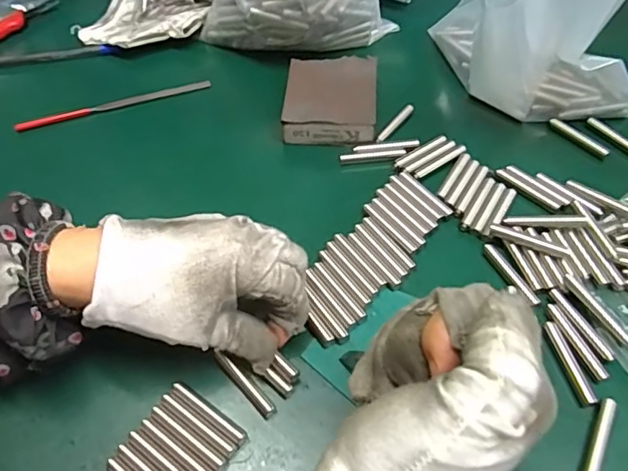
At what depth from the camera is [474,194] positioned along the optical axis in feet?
1.24

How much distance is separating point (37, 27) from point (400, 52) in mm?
359

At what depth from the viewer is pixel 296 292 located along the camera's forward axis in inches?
11.22

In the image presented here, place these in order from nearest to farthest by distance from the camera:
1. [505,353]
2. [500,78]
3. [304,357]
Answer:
[505,353], [304,357], [500,78]

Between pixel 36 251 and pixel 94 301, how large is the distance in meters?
0.04

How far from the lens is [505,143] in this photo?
44.8 cm

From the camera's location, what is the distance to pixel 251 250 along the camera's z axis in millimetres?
274

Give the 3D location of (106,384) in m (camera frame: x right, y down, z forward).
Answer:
(-0.114, 0.082, 0.295)

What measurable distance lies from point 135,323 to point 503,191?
0.26 m

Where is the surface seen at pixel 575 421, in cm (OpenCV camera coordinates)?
(13.5, 9.6, 28.4)

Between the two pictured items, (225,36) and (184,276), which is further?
(225,36)

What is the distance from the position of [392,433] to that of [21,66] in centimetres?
48.2

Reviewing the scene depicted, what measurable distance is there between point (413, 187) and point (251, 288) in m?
0.16

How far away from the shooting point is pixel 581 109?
0.43 m

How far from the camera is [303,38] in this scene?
0.46m

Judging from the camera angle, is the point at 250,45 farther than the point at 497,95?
Yes

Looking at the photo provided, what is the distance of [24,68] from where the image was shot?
49.0cm

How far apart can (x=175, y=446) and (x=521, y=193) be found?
10.84 inches

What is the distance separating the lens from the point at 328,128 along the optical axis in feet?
1.33

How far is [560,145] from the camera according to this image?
0.43 meters

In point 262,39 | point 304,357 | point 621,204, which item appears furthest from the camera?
point 262,39

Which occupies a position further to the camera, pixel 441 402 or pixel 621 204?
pixel 621 204

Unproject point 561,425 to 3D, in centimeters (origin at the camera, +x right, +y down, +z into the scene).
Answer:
(12.6, 9.7, 28.2)
